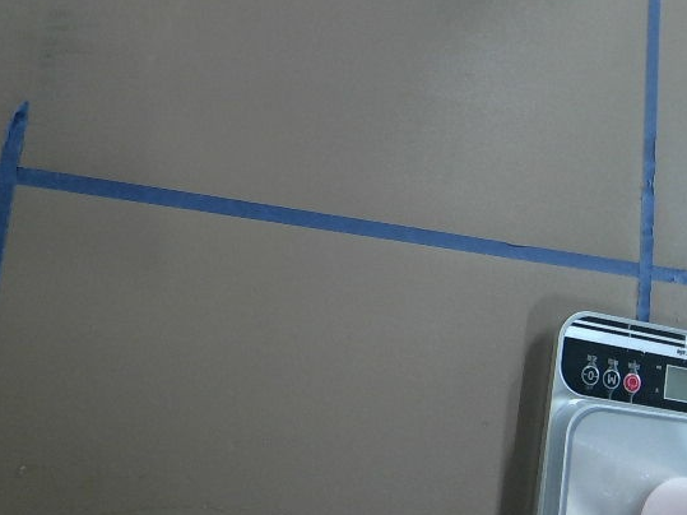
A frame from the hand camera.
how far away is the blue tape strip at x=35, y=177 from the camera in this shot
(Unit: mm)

Roughly 326 millimetres.

